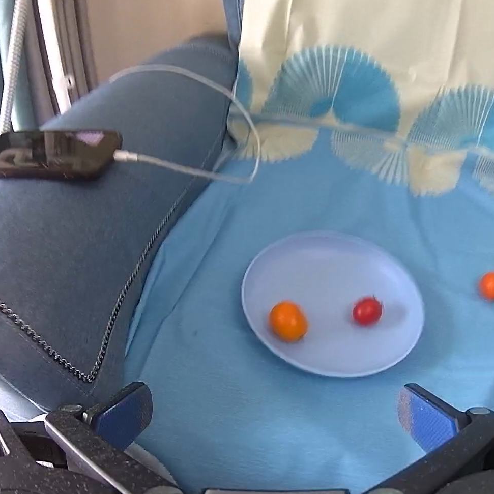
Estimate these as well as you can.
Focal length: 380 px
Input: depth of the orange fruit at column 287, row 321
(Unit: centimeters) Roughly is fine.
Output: 37
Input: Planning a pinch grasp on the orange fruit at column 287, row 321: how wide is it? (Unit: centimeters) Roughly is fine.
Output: 4
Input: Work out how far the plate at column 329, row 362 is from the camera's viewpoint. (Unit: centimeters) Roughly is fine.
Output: 37
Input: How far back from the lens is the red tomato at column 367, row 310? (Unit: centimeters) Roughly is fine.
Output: 39
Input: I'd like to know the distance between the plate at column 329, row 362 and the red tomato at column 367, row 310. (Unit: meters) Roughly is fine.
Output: 0.07
